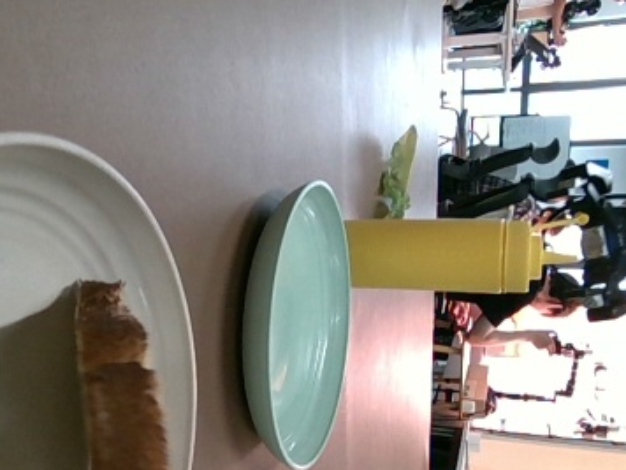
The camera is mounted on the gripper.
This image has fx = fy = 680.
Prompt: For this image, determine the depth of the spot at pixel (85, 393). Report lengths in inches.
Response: That's 5.8 inches.

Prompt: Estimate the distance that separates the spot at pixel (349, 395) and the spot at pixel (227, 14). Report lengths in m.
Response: Close to 0.445 metres.

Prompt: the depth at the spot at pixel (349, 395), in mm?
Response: It's roughly 722 millimetres from the lens.

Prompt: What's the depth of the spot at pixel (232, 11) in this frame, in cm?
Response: Looks like 40.9 centimetres.

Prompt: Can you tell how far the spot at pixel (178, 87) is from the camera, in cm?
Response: 34.1 centimetres, roughly.

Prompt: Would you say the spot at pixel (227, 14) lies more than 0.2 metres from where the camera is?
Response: Yep

